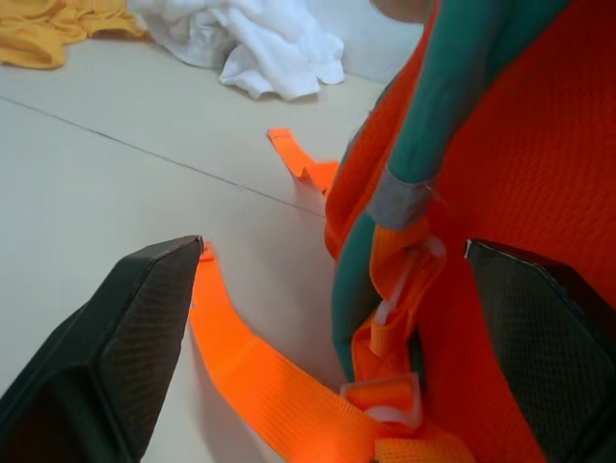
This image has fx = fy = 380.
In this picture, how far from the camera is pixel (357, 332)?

About 142 millimeters

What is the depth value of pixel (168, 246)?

About 87 millimeters

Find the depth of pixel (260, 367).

About 158 millimeters

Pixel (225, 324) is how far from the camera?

About 178 millimeters

